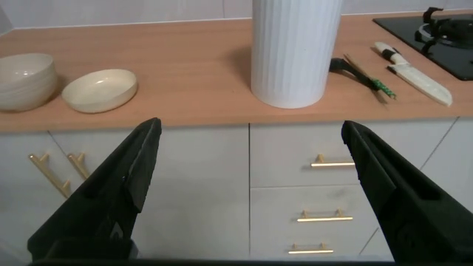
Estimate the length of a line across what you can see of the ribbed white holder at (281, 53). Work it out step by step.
Real span ≈ 13.0 cm
Endpoints: (251, 53), (331, 54)
Span in the image = √((331 - 251)² + (54 - 53)²) = 80 px
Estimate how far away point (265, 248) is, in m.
0.783
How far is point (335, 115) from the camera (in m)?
0.407
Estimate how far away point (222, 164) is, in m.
0.506
